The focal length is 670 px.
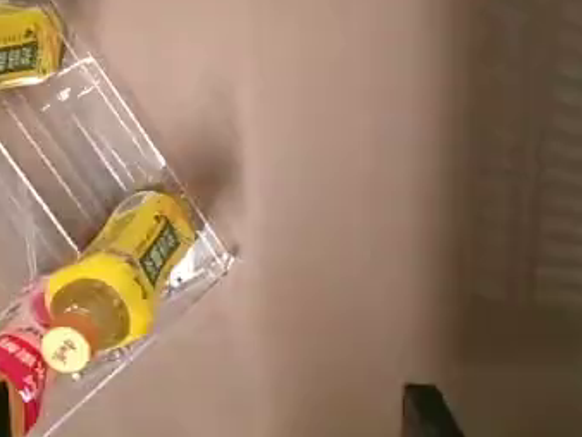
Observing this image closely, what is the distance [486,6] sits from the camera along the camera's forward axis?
509 mm

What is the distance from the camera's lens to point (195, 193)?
1.866 feet

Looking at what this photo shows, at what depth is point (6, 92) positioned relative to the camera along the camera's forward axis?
54.7cm

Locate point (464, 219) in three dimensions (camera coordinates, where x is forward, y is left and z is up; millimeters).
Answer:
(563, -142, 0)

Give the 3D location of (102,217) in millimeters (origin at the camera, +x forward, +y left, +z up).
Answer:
(579, 166, 1)

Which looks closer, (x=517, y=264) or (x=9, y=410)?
(x=9, y=410)

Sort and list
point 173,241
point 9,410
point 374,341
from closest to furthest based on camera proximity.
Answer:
point 9,410, point 173,241, point 374,341

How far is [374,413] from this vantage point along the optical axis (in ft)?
2.054

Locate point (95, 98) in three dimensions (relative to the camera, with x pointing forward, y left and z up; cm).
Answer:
(54.7, 16.4, 10.1)

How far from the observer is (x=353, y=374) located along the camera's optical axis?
614mm

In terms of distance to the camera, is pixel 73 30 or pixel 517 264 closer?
pixel 73 30

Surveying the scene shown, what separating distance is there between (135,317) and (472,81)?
0.314 m

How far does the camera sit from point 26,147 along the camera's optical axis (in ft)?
1.846

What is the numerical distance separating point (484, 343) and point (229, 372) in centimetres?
22.8

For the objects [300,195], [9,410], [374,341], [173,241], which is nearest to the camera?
[9,410]

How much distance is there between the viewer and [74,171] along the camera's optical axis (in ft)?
1.861

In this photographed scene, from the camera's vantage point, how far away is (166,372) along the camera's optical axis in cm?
62.6

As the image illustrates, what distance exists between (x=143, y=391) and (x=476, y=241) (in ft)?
1.093

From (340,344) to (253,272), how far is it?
0.332 feet

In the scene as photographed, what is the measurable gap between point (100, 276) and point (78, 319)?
3.5 centimetres

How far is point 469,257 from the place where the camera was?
57.3 centimetres

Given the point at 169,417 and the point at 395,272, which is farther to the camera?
the point at 169,417

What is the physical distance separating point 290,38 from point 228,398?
33.3 cm
